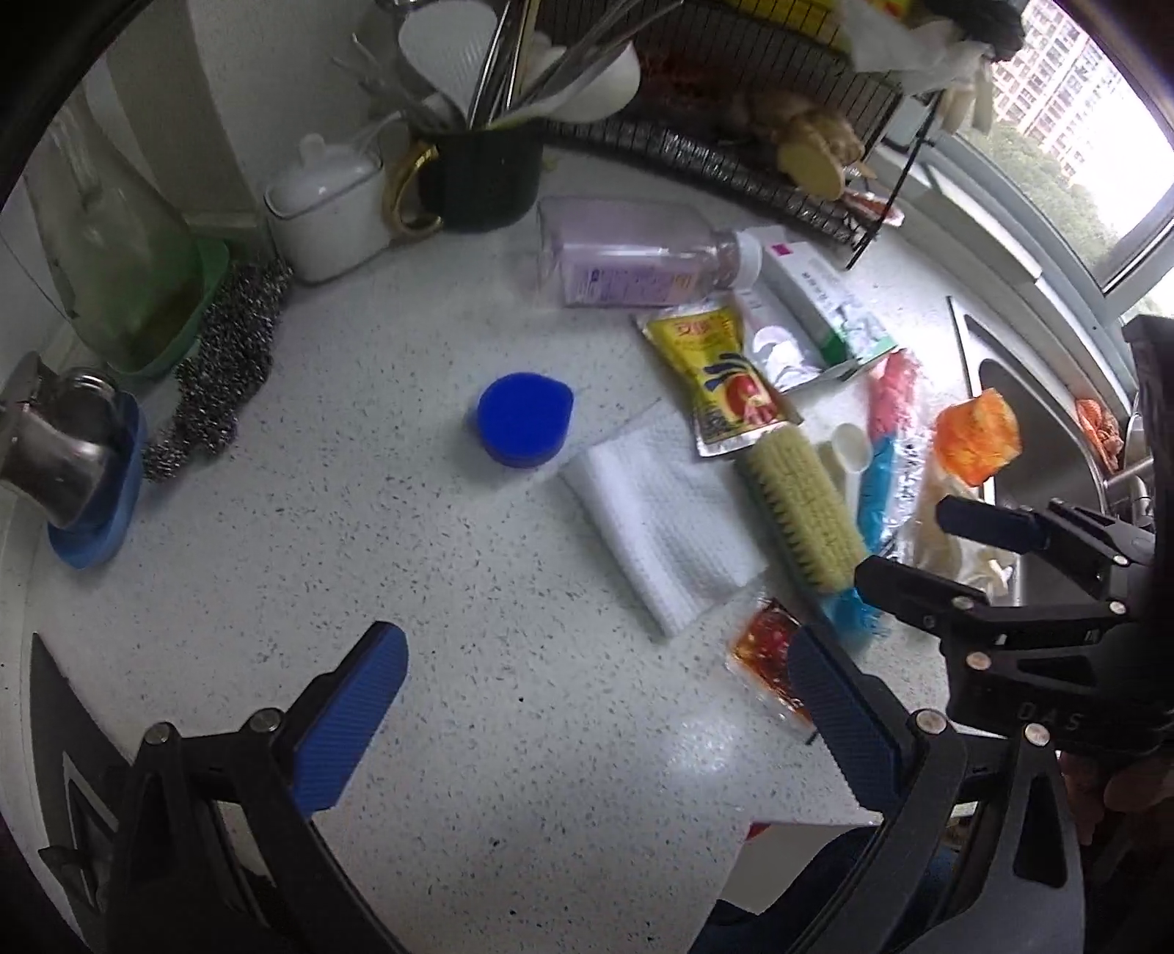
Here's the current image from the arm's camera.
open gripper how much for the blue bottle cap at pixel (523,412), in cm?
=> 4.3 cm
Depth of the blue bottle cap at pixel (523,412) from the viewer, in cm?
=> Estimated at 19.6 cm.
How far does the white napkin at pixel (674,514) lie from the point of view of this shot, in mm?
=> The white napkin at pixel (674,514) sits about 206 mm away.
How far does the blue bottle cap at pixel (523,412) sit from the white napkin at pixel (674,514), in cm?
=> roughly 8.4 cm
